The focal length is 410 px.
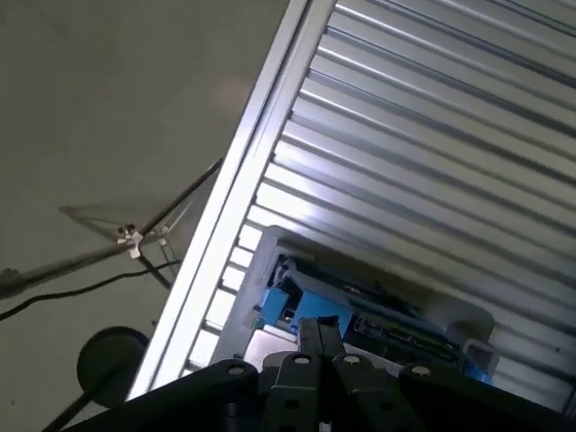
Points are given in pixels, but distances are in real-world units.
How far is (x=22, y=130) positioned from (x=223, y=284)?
109.0 cm

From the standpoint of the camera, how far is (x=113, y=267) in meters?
1.183

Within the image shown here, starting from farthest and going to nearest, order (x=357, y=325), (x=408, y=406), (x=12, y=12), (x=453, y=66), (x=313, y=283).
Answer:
(x=12, y=12) > (x=453, y=66) > (x=313, y=283) > (x=357, y=325) > (x=408, y=406)

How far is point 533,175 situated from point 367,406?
1.088ft

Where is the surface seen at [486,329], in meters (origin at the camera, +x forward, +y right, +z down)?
(0.353, 0.172, 0.099)

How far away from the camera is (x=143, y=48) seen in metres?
1.135

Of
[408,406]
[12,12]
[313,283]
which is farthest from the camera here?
[12,12]

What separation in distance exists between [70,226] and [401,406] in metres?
1.239

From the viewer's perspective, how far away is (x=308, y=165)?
35.3cm

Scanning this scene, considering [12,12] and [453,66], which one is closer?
[453,66]

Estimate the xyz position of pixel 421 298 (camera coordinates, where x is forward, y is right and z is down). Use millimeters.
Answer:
(354, 116, 71)

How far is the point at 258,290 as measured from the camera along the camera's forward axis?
0.348 meters

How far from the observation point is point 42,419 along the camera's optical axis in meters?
1.202

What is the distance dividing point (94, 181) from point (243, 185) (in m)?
0.942

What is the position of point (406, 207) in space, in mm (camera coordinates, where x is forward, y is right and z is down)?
(352, 102, -7)

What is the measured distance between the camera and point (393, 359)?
0.200 m

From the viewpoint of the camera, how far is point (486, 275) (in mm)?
353

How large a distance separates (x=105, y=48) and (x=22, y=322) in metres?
0.834

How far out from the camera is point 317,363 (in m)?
0.114

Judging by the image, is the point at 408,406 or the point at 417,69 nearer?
the point at 408,406

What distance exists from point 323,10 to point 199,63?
87.6cm

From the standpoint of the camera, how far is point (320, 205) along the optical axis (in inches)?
13.91

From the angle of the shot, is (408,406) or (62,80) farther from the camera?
(62,80)
